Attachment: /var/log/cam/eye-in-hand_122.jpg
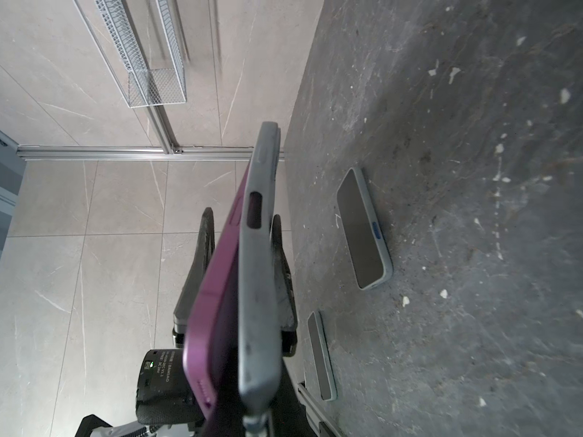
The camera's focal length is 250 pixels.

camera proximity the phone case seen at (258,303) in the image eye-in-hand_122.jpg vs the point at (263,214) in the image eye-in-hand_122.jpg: phone case seen at (258,303) in the image eye-in-hand_122.jpg
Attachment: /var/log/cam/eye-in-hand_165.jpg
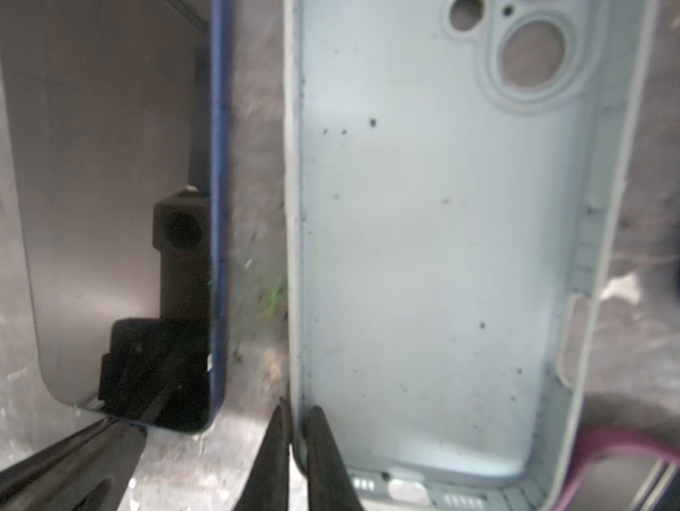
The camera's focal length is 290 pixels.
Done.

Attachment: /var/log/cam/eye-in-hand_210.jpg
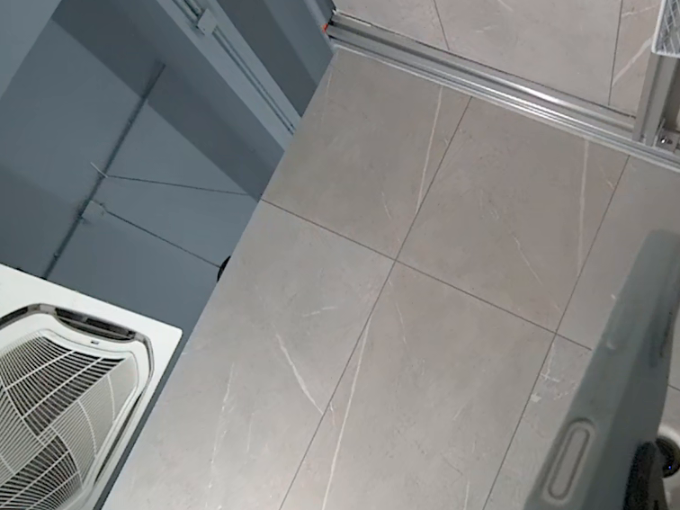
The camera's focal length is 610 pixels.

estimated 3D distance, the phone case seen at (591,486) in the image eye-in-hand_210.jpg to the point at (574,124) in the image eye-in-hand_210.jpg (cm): 80
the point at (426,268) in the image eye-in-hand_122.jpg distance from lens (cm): 25
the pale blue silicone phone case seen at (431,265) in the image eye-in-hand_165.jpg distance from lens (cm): 9
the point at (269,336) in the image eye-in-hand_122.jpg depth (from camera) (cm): 6
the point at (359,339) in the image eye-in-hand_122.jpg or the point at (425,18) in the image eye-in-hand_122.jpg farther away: point at (359,339) in the image eye-in-hand_122.jpg
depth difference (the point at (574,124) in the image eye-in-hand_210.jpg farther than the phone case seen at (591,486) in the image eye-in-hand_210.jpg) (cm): 72
